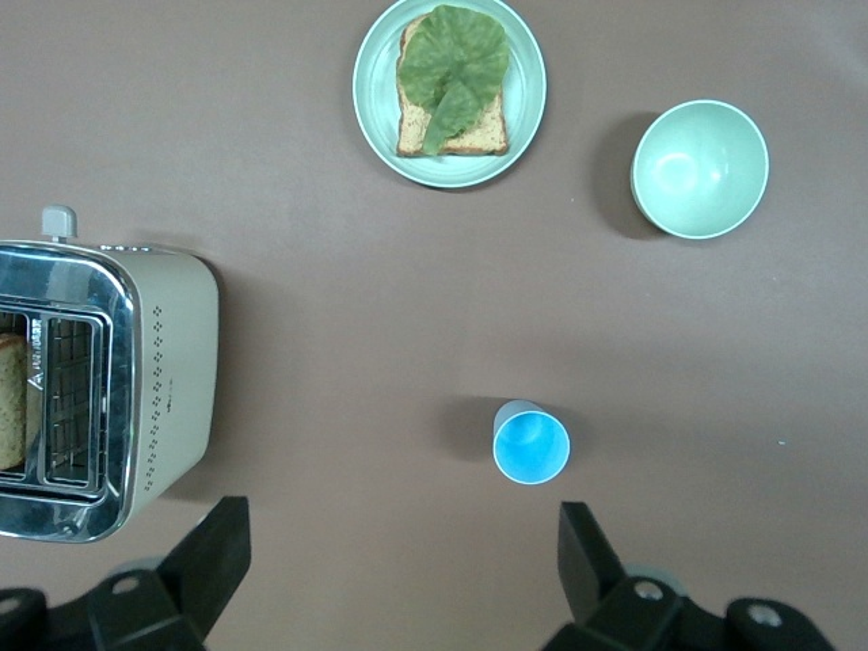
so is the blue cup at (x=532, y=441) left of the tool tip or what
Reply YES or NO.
NO
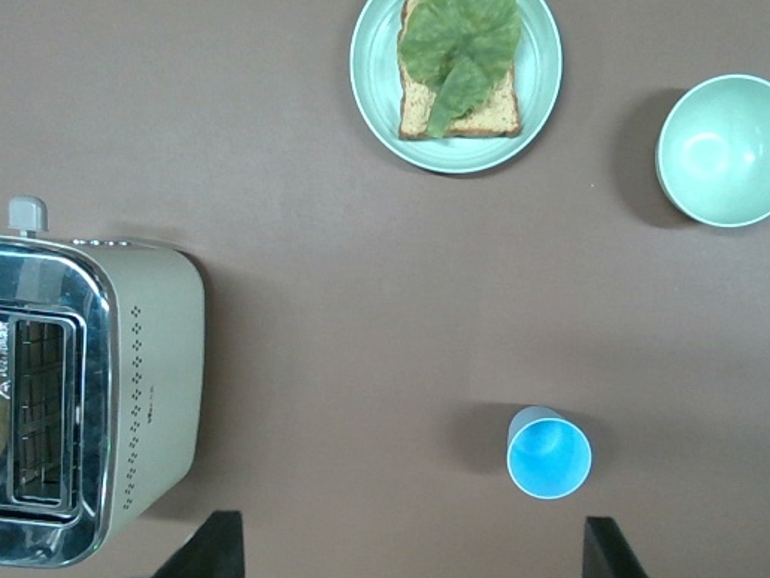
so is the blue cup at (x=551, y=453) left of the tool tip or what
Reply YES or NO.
NO
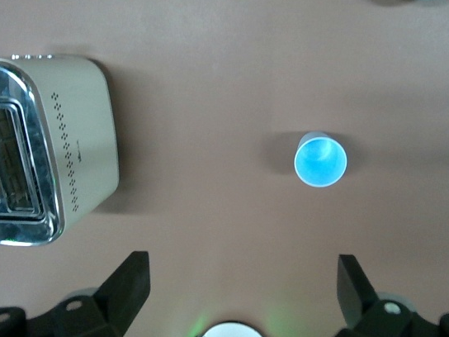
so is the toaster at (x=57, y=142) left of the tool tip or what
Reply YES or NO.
YES
